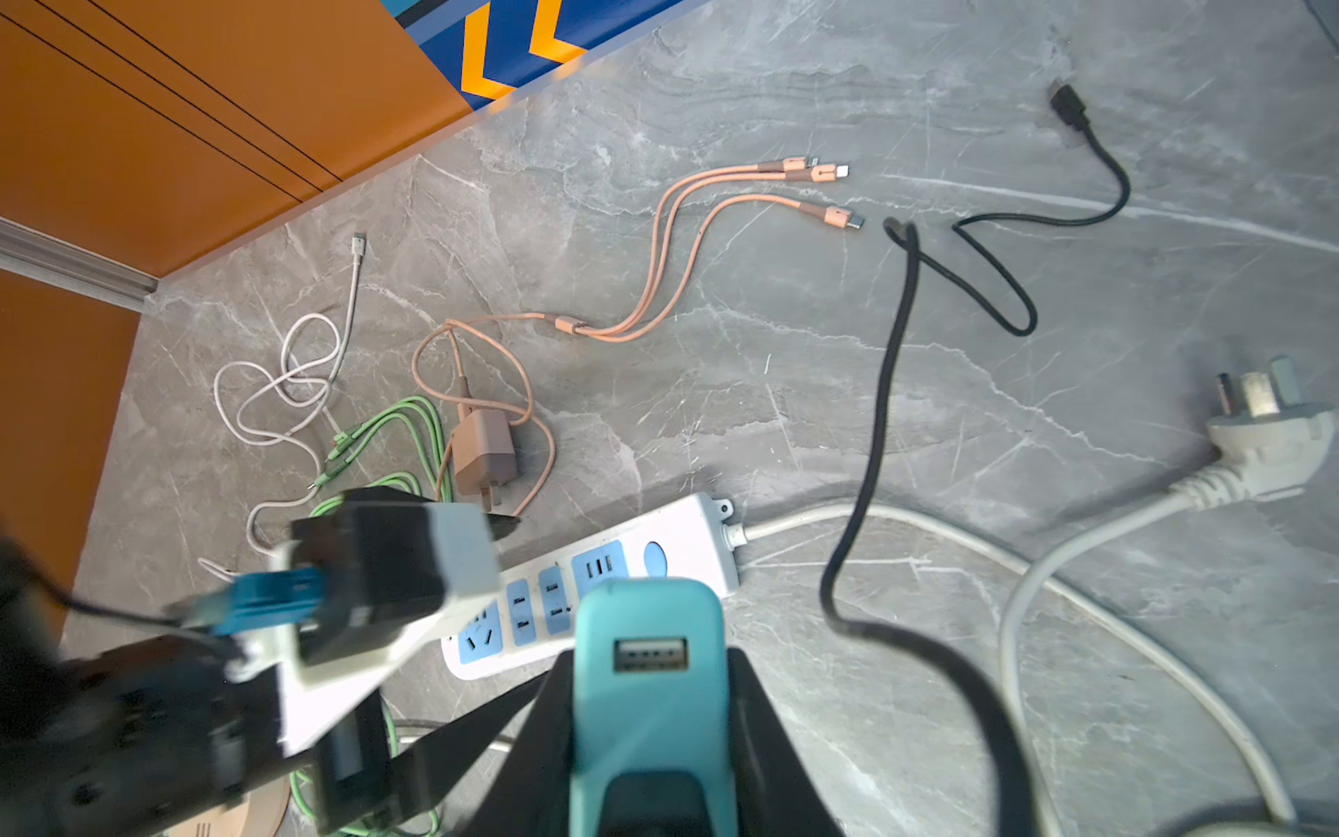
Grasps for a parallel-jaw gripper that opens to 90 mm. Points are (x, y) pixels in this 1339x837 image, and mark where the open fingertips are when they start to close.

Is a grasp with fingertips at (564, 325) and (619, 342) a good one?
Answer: No

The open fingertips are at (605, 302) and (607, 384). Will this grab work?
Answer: Yes

